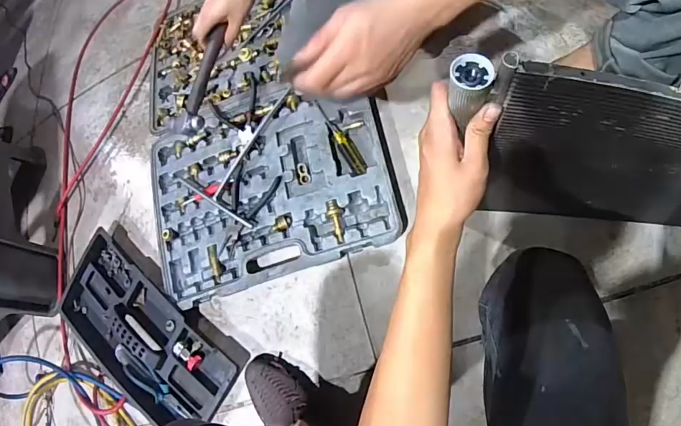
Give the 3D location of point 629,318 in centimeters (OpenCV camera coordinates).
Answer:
(49.9, 17.3, 63.2)

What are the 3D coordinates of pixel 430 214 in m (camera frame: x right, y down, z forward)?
(0.079, 0.001, 0.381)

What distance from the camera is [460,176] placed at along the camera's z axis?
0.366m

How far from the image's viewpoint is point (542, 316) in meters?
0.434

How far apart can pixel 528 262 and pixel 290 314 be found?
429 mm

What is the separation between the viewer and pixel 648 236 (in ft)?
2.180

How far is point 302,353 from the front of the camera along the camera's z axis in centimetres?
73.3

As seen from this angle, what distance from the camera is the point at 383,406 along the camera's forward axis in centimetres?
33.5

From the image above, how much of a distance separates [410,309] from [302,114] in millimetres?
543

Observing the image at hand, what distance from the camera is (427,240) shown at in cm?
37.8

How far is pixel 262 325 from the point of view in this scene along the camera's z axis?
0.759 m

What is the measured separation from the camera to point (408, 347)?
0.352 metres

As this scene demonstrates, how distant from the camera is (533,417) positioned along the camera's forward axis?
0.373 m

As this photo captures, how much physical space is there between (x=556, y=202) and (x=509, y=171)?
0.519 feet

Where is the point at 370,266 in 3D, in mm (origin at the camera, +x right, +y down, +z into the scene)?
(50, 89, 741)
